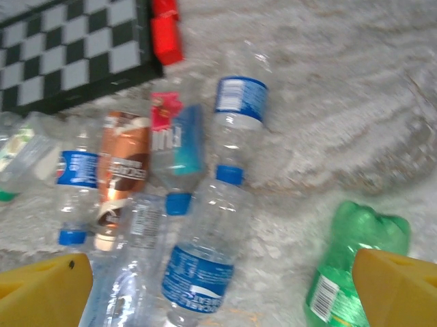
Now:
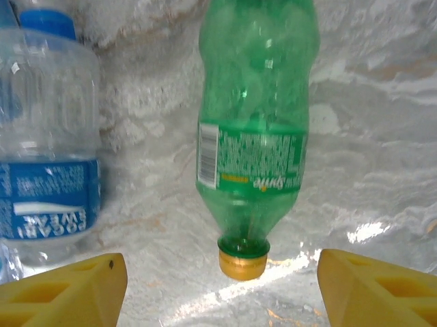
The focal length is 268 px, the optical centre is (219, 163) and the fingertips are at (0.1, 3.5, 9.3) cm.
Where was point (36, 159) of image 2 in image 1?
[213, 259]
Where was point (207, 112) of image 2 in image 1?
[329, 271]
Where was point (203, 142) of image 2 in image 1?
[322, 289]
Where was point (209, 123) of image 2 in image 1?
[331, 280]
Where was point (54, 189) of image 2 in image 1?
[215, 281]
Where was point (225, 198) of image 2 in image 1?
out of view
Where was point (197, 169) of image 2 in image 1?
[310, 300]
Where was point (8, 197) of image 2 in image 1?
[189, 279]
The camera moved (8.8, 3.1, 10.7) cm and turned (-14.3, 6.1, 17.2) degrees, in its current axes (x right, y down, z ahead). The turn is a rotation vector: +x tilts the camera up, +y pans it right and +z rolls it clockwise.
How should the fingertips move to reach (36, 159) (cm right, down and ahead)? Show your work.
Match in image 1: (213, 259)
Lens distortion: small
Without the rotation = (213, 259) rotated by (14.3, -6.1, -17.2) degrees = (203, 191)
Shift in x = 203 - 36 = 167 px
Pixels from centre = 203 - 219 = -16 px
Depth = (focal length * move right - pixels from centre * move ahead) / shift = (268 * 8.8 - (-16) * 10.7) / 167 = (2358.4 - (-171.2)) / 167 = 2529.6 / 167 = 15.1 cm
Right of the camera ≈ -10.5 cm
Down from the camera ≈ -0.2 cm
Offset = (right, down, depth) - fingertips = (-10.5, -0.2, 15.1) - (0.1, 3.5, 9.3) = (-10.6, -3.7, 5.8) cm
Between the fingers? no
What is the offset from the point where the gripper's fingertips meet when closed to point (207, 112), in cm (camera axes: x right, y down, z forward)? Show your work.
Match in image 1: (329, 271)
Lens distortion: small
Without the rotation = (329, 271) rotated by (14.3, -6.1, -17.2) degrees = (308, 168)
Shift in x = 308 - 207 = 101 px
Pixels from centre = 308 - 219 = 89 px
Depth = (focal length * move right - pixels from centre * move ahead) / shift = (268 * 8.8 - 89 * 10.7) / 101 = (2358.4 - 952.3) / 101 = 1406.1 / 101 = 13.9 cm
Right of the camera = (x - centre x) * depth / focal length = (207 - 219) * 13.9 / 268 = -0.6 cm
Down from the camera = (y - centre y) * depth / focal length = (112 - 163) * 13.9 / 268 = -2.6 cm
Offset = (right, down, depth) - fingertips = (-0.6, -2.6, 13.9) - (0.1, 3.5, 9.3) = (-0.7, -6.1, 4.6) cm
Between the fingers? no
